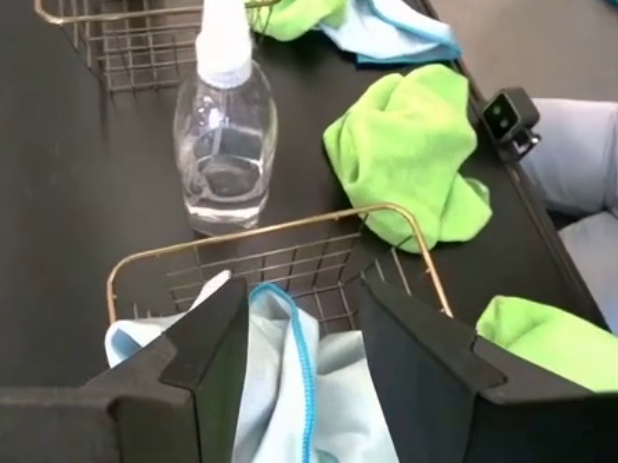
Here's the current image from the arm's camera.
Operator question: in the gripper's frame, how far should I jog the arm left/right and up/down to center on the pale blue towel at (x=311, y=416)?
It's 0.7 inches right and 6.2 inches down.
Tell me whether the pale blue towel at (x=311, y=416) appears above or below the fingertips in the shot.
The pale blue towel at (x=311, y=416) appears below the fingertips in the shot.
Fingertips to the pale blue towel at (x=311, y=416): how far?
8.0 inches away.
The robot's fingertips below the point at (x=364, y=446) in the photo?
No.
